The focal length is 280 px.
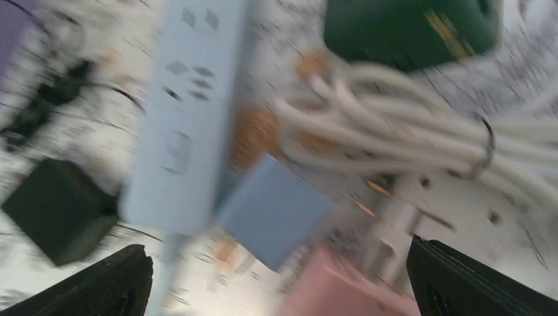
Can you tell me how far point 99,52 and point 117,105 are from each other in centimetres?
3.8

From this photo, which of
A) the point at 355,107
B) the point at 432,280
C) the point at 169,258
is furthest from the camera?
the point at 169,258

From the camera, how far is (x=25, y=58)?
0.595ft

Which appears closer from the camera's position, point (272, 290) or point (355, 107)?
point (355, 107)

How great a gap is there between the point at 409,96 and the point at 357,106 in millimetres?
40

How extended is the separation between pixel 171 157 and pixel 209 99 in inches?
1.34

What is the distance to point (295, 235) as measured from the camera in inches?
5.16

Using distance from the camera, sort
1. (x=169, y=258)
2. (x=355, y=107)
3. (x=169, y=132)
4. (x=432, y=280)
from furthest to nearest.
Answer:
(x=169, y=258) > (x=169, y=132) > (x=355, y=107) > (x=432, y=280)

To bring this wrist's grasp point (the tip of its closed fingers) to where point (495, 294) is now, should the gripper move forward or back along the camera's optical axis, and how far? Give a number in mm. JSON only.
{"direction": "back", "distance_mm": 34}

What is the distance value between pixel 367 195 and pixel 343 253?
0.034 metres

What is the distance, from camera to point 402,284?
0.134 metres

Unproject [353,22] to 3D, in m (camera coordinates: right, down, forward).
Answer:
(0.030, -0.057, 0.116)

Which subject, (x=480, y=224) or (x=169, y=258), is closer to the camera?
(x=480, y=224)

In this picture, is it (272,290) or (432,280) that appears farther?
(272,290)

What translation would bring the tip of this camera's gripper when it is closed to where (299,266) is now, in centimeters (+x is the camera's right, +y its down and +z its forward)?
(0.9, 2.4, 5.8)

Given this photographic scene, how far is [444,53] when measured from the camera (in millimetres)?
118

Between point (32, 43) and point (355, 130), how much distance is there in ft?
0.698

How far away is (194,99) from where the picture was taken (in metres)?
0.140

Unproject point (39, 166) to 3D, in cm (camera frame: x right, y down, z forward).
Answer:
(-12.6, 0.3, 14.6)

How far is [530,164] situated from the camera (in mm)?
119

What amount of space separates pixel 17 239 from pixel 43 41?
0.126 m

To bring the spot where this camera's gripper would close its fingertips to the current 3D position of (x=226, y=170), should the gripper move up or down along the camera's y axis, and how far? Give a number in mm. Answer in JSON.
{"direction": "up", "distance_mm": 29}

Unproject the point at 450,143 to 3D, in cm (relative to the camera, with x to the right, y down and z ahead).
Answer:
(7.1, -0.7, 11.7)

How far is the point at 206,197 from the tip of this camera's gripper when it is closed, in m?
0.056

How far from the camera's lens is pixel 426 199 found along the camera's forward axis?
13.9cm

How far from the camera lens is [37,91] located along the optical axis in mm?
164

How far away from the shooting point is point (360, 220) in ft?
0.507
